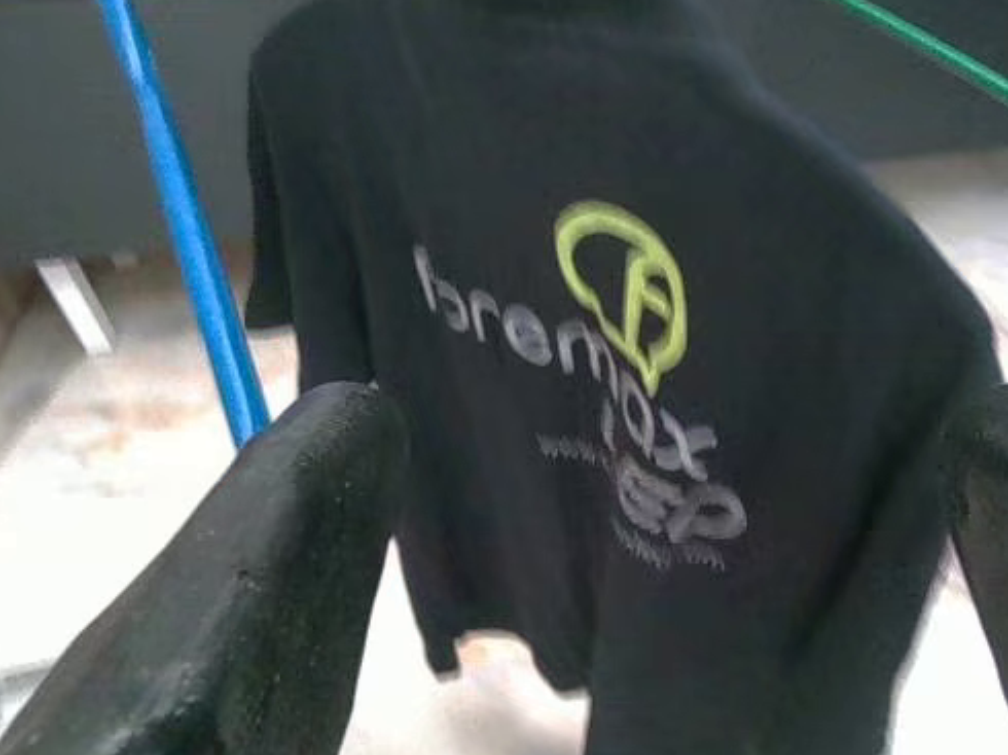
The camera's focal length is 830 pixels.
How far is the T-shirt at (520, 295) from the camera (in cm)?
35.9
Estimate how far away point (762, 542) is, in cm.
34.3
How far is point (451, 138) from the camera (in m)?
0.323
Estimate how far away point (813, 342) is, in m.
0.260
